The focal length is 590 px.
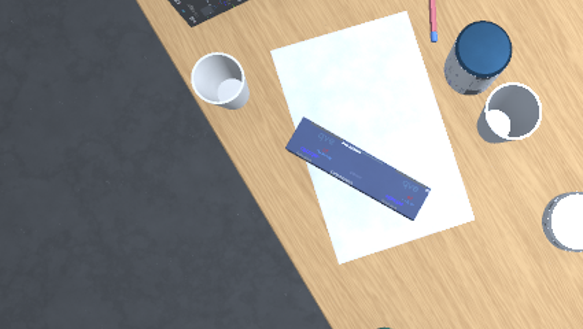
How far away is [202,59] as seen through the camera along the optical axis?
2.598 feet

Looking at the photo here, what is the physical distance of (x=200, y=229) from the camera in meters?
1.520

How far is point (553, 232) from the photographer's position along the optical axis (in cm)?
76.4

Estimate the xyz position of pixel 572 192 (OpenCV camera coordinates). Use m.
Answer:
(0.389, 0.038, 0.769)

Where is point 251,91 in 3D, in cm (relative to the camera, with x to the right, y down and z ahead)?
(-5.2, -10.3, 86.9)

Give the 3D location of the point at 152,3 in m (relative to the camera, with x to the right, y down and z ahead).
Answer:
(-0.187, -0.224, 0.898)

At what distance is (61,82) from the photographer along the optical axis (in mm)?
1598

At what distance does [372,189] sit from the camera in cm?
79.4

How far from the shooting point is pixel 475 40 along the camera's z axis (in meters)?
0.730

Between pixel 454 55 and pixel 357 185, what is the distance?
214mm

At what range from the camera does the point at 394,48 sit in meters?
0.850

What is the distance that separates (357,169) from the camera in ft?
2.624

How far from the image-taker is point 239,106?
0.850 m
